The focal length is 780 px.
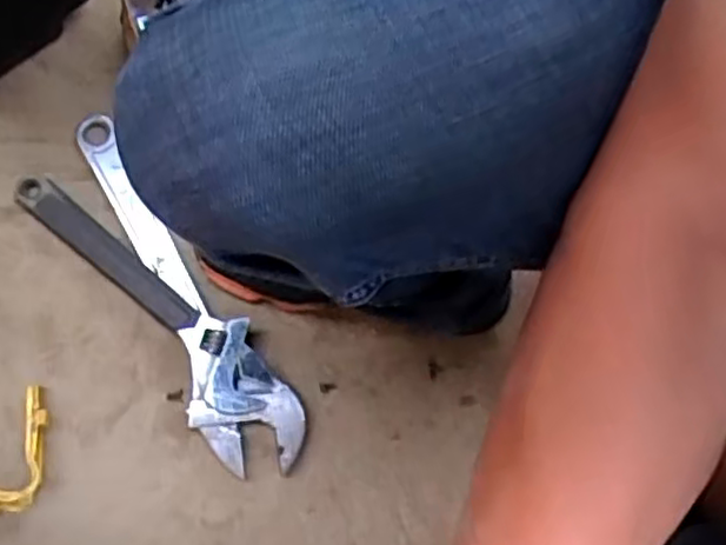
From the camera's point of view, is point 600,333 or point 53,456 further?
point 53,456

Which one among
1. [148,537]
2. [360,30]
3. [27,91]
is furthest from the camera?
[27,91]

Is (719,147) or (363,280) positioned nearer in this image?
(719,147)

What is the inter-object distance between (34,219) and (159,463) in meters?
0.24

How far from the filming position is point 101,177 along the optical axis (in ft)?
2.28

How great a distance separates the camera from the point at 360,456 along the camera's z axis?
678 millimetres

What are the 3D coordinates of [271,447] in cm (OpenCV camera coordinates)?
(-7.9, 14.7, 65.9)

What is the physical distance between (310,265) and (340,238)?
0.02m

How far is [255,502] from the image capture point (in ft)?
2.14

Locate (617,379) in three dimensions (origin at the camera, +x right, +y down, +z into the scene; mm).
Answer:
(88, 38, 295)

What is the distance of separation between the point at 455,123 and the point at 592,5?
0.241 ft

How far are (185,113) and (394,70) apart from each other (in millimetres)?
69

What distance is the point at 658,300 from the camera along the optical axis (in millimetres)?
293

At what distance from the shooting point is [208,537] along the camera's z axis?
64.1 centimetres

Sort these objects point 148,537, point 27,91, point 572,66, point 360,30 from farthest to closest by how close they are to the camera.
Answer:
point 27,91
point 148,537
point 572,66
point 360,30

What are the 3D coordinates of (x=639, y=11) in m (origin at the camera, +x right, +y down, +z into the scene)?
(0.099, -0.095, 0.298)

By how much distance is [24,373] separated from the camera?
655mm

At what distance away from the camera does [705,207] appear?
28.4 cm

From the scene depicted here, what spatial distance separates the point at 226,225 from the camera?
26.3 cm

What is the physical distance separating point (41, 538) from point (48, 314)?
7.40 inches

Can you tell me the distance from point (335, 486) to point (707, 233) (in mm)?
449

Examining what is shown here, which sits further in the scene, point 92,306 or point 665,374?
point 92,306

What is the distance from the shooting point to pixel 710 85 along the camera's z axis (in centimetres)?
26.8
